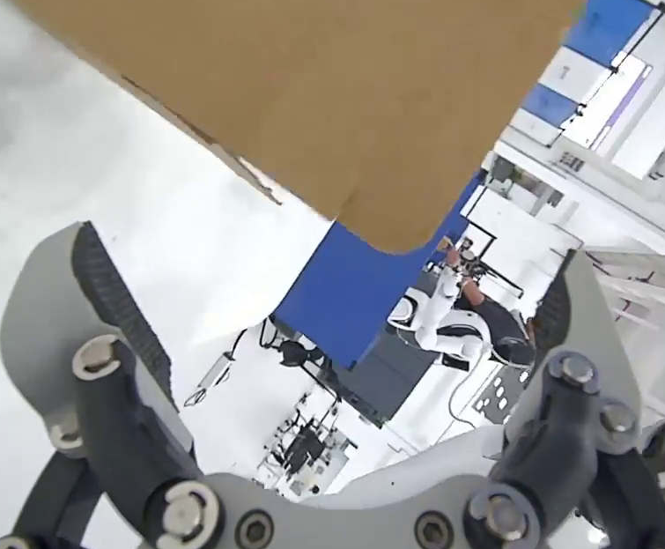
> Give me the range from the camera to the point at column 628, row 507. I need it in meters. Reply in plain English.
The z-distance from the camera to the point at column 628, row 507 is 0.073 meters.
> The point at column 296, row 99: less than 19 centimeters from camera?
yes
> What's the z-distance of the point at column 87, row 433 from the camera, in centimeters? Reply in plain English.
The distance from the camera to the point at column 87, row 433 is 7.2 centimeters.
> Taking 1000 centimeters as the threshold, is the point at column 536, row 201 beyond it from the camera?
no
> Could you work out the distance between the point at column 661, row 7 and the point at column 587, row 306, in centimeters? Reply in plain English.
Going straight from the point at column 661, row 7 to the point at column 587, row 306 covers 467.9 centimeters.
